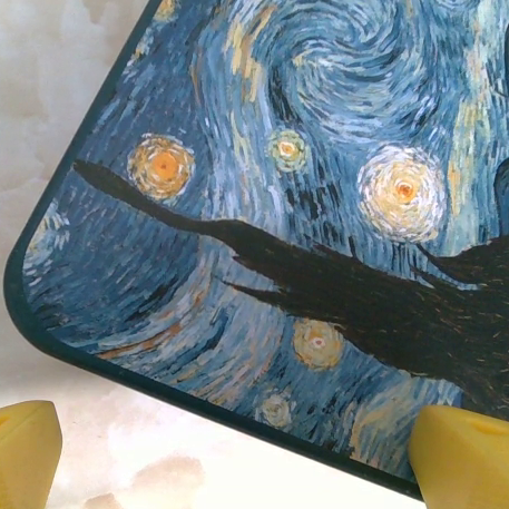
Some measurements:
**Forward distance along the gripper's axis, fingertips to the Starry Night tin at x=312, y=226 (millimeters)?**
Close to 19 mm.

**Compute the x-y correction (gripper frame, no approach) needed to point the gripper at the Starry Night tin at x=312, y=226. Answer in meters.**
Move 0.016 m right and 0.038 m up.

